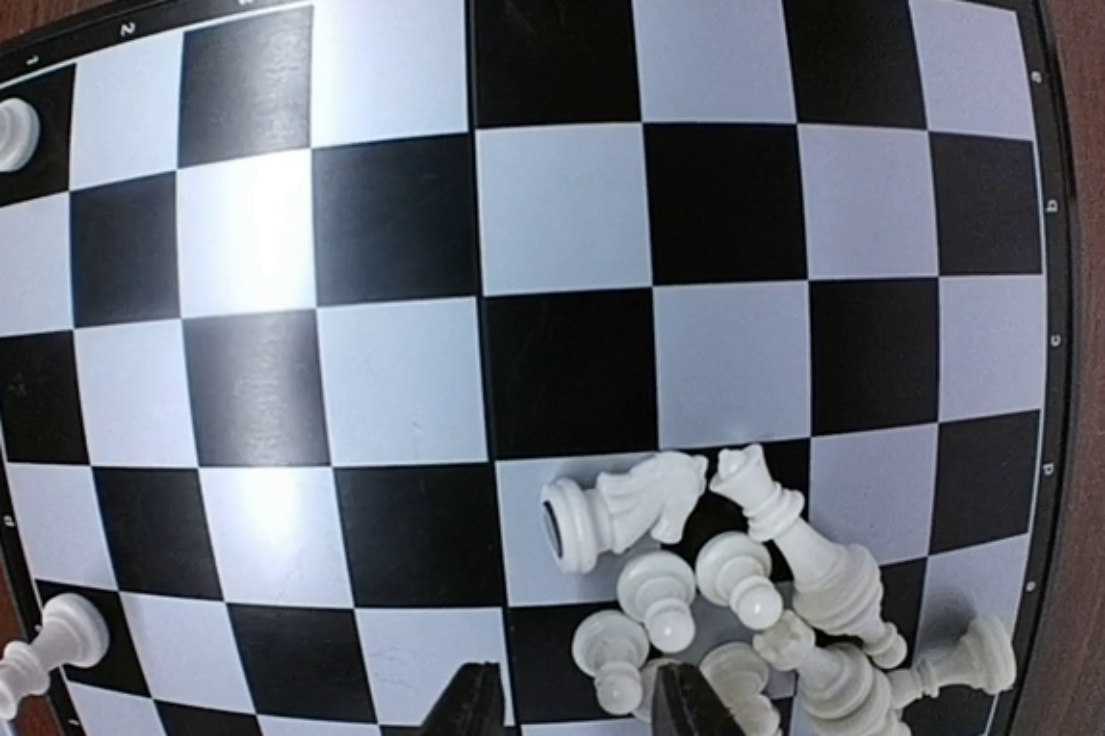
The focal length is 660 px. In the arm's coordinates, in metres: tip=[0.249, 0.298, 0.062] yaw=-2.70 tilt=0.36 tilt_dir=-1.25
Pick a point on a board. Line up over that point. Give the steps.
Board: pixel (380, 237)
Going straight down, the gripper lands at: (569, 604)
Error right in the image ≈ -0.035 m
Error up in the image ≈ 0.075 m
Image right, in the arm's axes = (cos(yaw), sin(yaw)) = (cos(-2.70), sin(-2.70)) = (-0.904, -0.427)
Image up, in the arm's axes = (-sin(yaw), cos(yaw)) = (0.427, -0.904)
Move = error right * image right + error up * image up = -0.035 * (-0.904, -0.427) + 0.075 * (0.427, -0.904) = (0.064, -0.053) m
Goal = tip + move = (0.249, 0.298) + (0.064, -0.053) = (0.313, 0.245) m
Distance to move = sqrt(0.064^2 + (-0.053)^2) = 0.083 m
Lined up before the move (within 0.02 m)? 0.083 >= 0.02, so no
